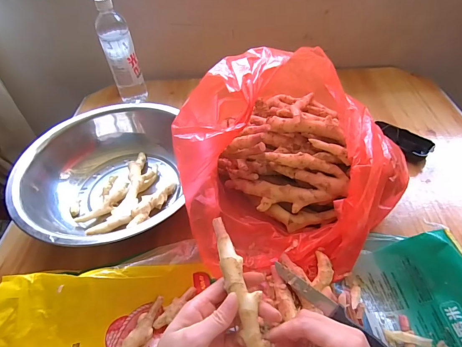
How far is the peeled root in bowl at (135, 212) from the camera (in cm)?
50.4
